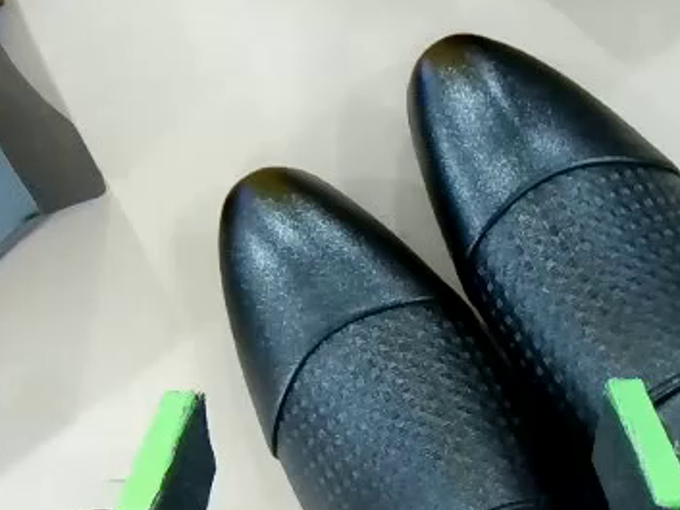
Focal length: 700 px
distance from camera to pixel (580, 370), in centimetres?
18.0 centimetres.
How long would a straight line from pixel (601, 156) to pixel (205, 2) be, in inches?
6.9 inches.
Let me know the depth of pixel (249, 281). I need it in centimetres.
22.7 centimetres.
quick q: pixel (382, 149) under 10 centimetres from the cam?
No.
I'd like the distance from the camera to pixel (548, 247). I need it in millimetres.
197 millimetres.
